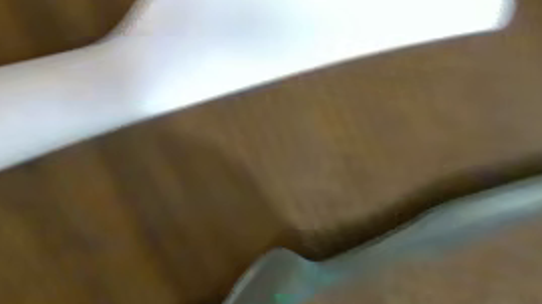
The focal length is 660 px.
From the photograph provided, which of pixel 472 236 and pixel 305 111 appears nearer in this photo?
pixel 305 111

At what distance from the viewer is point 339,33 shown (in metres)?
0.112

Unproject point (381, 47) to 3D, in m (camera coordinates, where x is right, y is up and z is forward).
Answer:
(0.019, 0.018, 0.118)

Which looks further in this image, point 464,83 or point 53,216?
point 464,83

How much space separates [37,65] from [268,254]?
51 mm

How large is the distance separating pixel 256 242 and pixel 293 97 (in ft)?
0.084

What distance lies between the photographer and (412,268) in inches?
5.27

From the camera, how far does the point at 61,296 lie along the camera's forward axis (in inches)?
3.78

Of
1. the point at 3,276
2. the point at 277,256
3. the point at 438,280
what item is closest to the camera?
the point at 3,276

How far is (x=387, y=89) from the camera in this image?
0.410ft

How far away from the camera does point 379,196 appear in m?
0.127

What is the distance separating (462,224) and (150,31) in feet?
0.258

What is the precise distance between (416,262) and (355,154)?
0.091 ft

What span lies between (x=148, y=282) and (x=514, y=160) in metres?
0.085

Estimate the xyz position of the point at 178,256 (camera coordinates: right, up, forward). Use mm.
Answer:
(-15, -17, 106)

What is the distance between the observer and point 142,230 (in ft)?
0.334

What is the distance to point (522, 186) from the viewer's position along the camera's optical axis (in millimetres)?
147

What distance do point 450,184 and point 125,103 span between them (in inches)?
2.83

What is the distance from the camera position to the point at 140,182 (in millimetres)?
101

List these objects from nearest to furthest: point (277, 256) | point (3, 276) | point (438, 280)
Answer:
point (3, 276) < point (277, 256) < point (438, 280)

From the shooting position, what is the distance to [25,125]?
0.087 m

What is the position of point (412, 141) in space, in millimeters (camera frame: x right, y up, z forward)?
(26, 2, 130)

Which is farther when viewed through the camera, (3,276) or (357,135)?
(357,135)
